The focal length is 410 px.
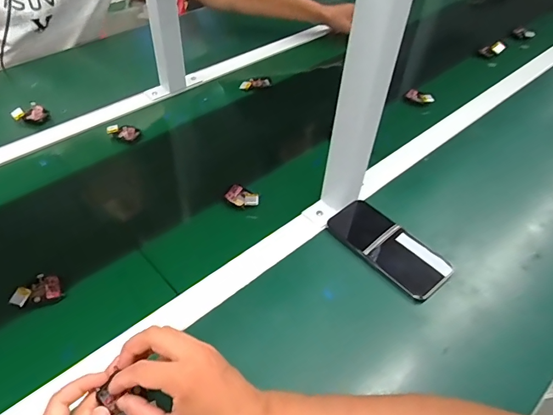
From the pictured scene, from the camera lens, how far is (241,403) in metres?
0.342

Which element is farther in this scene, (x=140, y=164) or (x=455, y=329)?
(x=140, y=164)

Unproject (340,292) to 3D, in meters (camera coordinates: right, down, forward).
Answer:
(0.076, 0.104, 0.507)

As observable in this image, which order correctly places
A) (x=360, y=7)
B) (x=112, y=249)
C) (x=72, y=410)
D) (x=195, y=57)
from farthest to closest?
(x=195, y=57) → (x=112, y=249) → (x=360, y=7) → (x=72, y=410)

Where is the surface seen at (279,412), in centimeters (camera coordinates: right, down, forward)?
(0.2, 17.4, 34.9)

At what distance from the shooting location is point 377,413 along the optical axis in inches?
13.79

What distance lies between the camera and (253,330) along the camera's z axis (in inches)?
19.11

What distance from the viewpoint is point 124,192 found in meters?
1.143

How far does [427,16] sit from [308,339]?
1148 millimetres

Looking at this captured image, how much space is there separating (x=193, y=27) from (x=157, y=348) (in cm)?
118.6

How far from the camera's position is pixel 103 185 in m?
1.115

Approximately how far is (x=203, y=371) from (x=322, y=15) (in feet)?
2.625

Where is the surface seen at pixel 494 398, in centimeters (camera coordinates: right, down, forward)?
(23.0, 20.4, 45.5)

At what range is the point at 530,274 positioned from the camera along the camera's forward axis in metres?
0.538

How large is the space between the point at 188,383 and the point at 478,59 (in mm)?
918

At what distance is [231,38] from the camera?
1.236 m

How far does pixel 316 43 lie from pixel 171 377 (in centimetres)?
86.6

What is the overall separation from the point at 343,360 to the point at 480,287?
196 millimetres

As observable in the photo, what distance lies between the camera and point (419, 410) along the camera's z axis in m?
0.354

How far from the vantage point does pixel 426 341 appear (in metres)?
0.487

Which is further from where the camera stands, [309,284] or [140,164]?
[140,164]

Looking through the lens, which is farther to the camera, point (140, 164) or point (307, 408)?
point (140, 164)

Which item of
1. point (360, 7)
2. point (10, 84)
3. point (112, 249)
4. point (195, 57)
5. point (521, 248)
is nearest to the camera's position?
point (360, 7)
